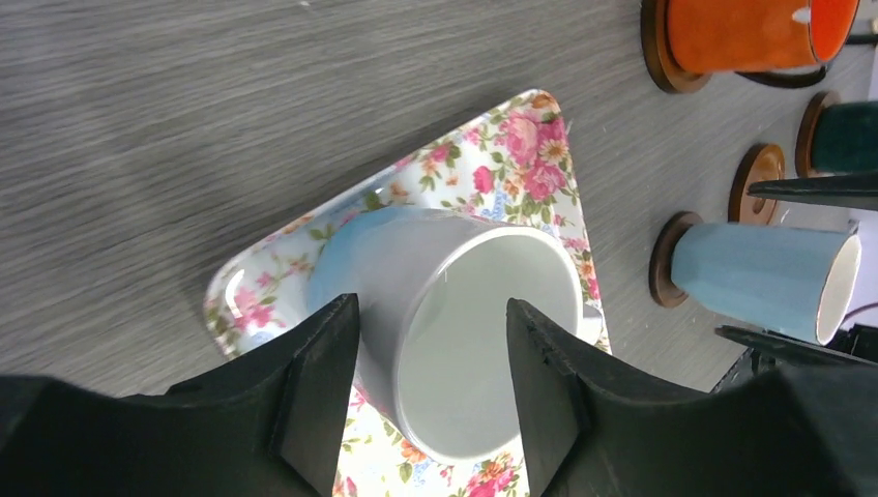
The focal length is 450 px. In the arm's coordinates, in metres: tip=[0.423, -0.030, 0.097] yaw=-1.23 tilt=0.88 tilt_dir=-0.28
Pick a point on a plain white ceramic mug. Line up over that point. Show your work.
Plain white ceramic mug: pixel (434, 266)
Going straight down, the gripper lands at: (337, 262)
Offset right in the picture ≈ -0.007 m (as if seen from straight overhead; perspective puts the point's pixel right of the landing spot)
Offset up in the picture ≈ 0.016 m
Picture right, in the arm's axes = (cos(yaw), sin(yaw)) = (cos(-1.23), sin(-1.23)) = (0.334, -0.942)
Picture up, in the arm's axes = (-sin(yaw), cos(yaw)) = (0.942, 0.334)
Move = offset right × picture right + offset up × picture up = -0.007 × (0.334, -0.942) + 0.016 × (0.942, 0.334) = (0.013, 0.012) m
Target = tip + move = (0.423, -0.030) + (0.013, 0.012) = (0.436, -0.018) m
Length of the move = √(0.013² + 0.012²) = 0.018 m
Lined up already (within 0.02 m)? 0.018 < 0.02, so yes
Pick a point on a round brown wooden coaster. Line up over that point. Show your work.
Round brown wooden coaster: pixel (669, 295)
Going straight down, the gripper lands at: (337, 262)
Offset right in the picture ≈ 0.318 m
Offset up in the picture ≈ -0.072 m
Picture right, in the arm's axes = (cos(yaw), sin(yaw)) = (cos(-1.23), sin(-1.23)) = (0.334, -0.942)
Picture up, in the arm's axes = (-sin(yaw), cos(yaw)) = (0.942, 0.334)
Move = offset right × picture right + offset up × picture up = 0.318 × (0.334, -0.942) + (-0.072) × (0.942, 0.334) = (0.038, -0.324) m
Target = tip + move = (0.423, -0.030) + (0.038, -0.324) = (0.461, -0.354) m
Length of the move = √(0.038² + (-0.324)²) = 0.326 m
Lined up already (within 0.02 m)? 0.326 ≥ 0.02, so no
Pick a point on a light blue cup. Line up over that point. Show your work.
Light blue cup: pixel (769, 274)
Going straight down, the gripper lands at: (337, 262)
Offset right in the picture ≈ 0.298 m
Offset up in the picture ≈ -0.034 m
Picture right, in the arm's axes = (cos(yaw), sin(yaw)) = (cos(-1.23), sin(-1.23)) = (0.334, -0.942)
Picture up, in the arm's axes = (-sin(yaw), cos(yaw)) = (0.942, 0.334)
Move = offset right × picture right + offset up × picture up = 0.298 × (0.334, -0.942) + (-0.034) × (0.942, 0.334) = (0.068, -0.292) m
Target = tip + move = (0.423, -0.030) + (0.068, -0.292) = (0.491, -0.322) m
Length of the move = √(0.068² + (-0.292)²) = 0.300 m
Lined up already (within 0.02 m)? 0.300 ≥ 0.02, so no
